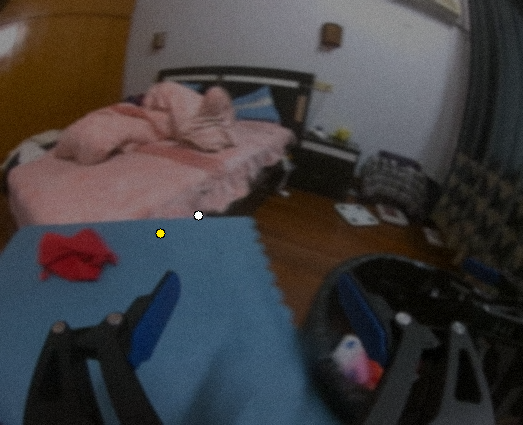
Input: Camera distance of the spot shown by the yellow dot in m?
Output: 0.382 m
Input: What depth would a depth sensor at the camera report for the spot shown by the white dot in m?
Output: 0.848 m
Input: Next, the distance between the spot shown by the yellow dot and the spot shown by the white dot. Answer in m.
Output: 0.470 m
